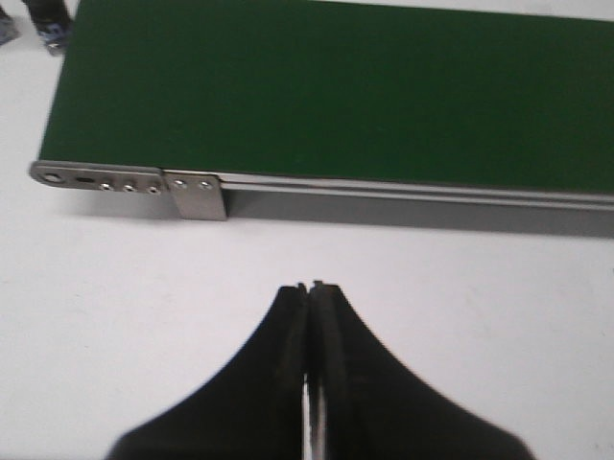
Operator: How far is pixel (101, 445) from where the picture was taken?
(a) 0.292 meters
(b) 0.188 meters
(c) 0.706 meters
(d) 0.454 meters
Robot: a
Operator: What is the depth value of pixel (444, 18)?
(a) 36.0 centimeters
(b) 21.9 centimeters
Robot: a
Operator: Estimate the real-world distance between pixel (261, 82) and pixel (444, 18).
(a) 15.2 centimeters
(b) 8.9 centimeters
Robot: a
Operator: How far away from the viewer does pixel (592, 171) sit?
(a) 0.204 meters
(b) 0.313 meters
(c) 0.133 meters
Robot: b
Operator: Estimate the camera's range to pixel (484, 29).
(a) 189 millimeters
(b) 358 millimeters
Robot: b
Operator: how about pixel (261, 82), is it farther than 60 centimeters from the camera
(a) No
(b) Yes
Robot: a
